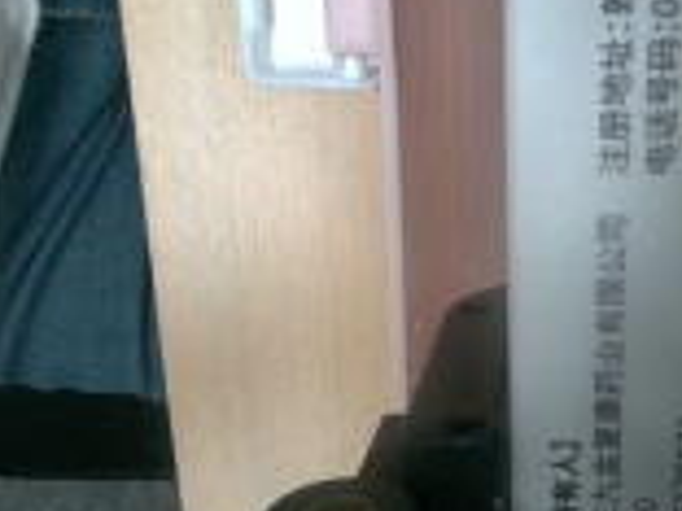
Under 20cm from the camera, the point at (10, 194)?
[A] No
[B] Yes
A
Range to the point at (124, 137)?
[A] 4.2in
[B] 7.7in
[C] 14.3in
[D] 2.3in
C
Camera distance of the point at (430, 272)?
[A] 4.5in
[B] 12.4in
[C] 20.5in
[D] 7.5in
D
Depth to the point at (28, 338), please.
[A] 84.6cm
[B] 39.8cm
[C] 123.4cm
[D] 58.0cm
B
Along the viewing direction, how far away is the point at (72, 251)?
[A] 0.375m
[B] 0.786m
A
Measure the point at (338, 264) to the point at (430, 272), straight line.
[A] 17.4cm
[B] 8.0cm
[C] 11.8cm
C
